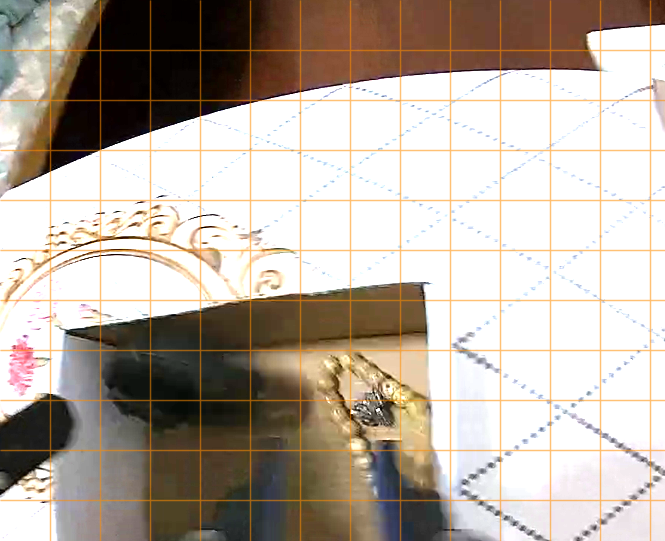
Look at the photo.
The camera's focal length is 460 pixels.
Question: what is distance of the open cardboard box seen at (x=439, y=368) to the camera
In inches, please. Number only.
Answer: 5.5

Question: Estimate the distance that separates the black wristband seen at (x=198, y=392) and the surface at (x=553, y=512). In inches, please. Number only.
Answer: 6.7

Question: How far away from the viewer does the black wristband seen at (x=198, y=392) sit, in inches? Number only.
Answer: 7.3

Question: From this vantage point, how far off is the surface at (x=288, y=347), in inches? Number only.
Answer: 9.0

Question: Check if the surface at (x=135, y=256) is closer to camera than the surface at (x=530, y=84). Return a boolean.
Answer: false

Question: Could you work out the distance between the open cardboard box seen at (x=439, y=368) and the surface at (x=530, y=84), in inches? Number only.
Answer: 7.8

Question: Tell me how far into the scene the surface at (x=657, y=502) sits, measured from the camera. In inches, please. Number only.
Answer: 6.1

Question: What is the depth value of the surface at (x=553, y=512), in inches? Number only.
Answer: 6.7

